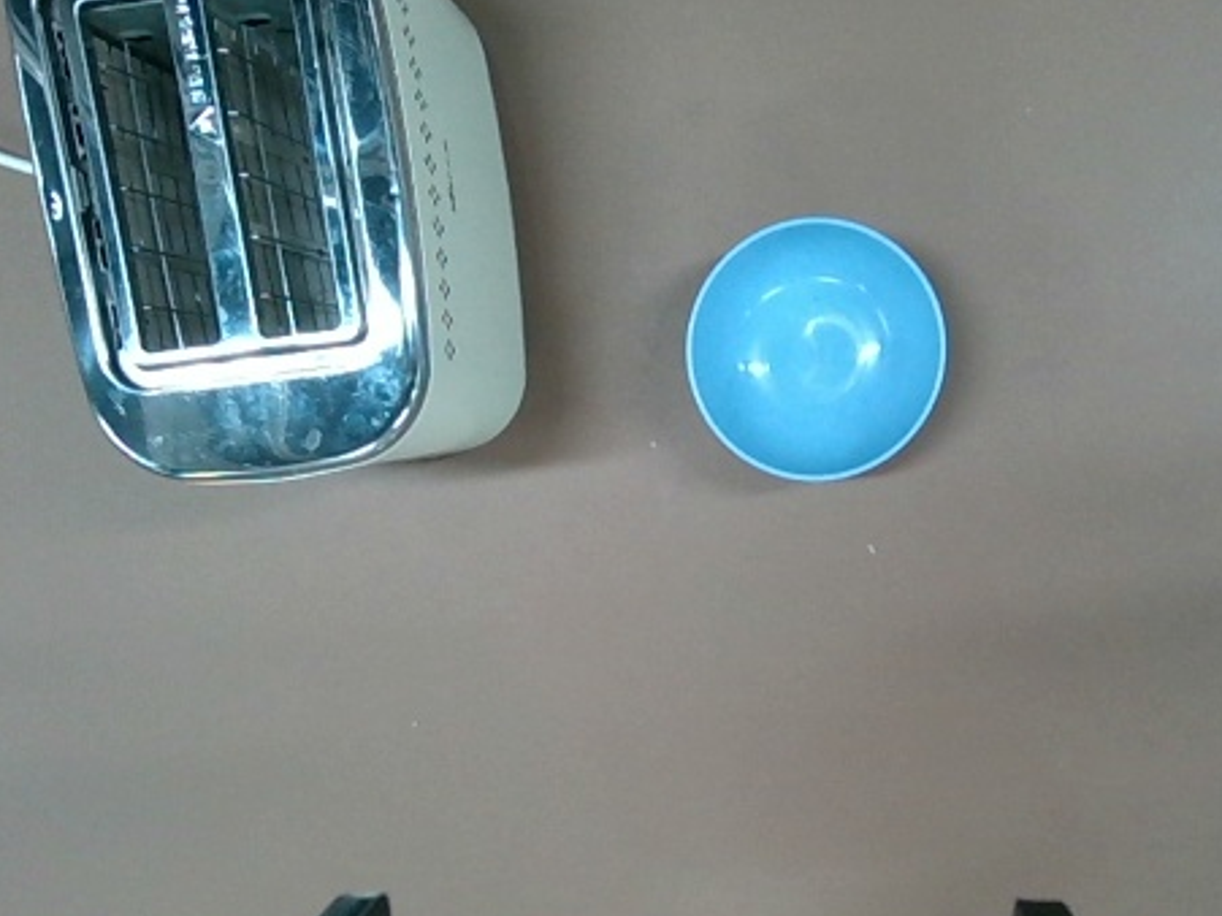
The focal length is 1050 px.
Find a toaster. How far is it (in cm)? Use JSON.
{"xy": [261, 120], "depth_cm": 43.5}
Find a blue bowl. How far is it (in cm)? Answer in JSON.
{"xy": [816, 331], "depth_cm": 58.9}
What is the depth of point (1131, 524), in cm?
60.5
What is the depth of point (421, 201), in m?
0.436
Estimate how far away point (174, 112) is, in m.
0.446
